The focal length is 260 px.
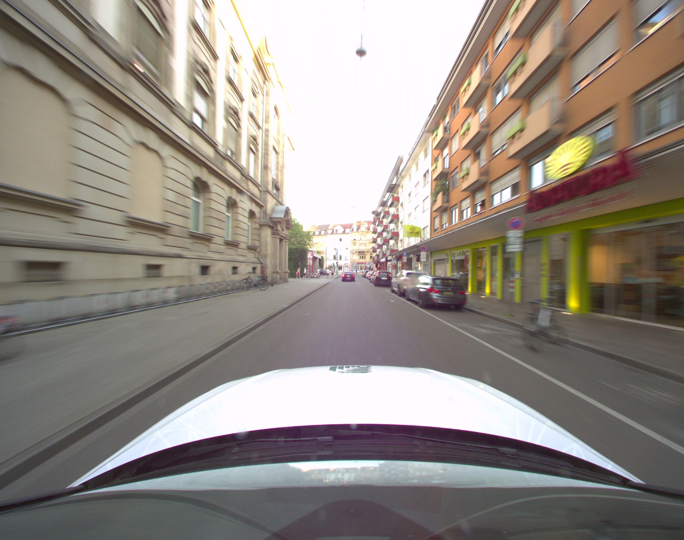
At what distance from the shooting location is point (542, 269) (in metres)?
10.6

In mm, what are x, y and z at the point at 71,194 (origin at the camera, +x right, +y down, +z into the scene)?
(-7464, -1973, 6951)

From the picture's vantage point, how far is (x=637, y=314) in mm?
8096

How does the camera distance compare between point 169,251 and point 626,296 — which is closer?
point 626,296

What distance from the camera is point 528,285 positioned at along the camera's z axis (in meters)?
11.5

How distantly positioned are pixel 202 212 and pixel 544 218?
1508 cm

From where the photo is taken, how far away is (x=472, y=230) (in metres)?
14.0

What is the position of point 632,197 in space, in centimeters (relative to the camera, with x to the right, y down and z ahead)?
(734, -181, 659)

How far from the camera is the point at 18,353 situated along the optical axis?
3817mm

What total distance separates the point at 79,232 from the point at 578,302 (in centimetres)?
1564

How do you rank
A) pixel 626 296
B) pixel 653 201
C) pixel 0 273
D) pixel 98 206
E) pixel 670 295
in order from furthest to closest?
1. pixel 670 295
2. pixel 626 296
3. pixel 98 206
4. pixel 653 201
5. pixel 0 273

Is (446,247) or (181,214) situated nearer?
(181,214)

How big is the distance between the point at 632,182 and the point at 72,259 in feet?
46.4

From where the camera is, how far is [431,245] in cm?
2182

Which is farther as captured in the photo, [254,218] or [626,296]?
[254,218]

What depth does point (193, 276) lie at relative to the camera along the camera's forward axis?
11.8 meters

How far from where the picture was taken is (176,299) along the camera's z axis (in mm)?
9593

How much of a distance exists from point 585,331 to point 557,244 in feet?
17.4

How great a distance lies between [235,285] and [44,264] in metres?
8.41

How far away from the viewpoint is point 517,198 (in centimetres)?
1215

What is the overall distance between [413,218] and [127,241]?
29476 millimetres

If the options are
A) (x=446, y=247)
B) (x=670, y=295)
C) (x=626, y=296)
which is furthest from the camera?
(x=446, y=247)

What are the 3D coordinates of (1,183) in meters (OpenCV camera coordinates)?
(-7.46, -1.81, 5.53)
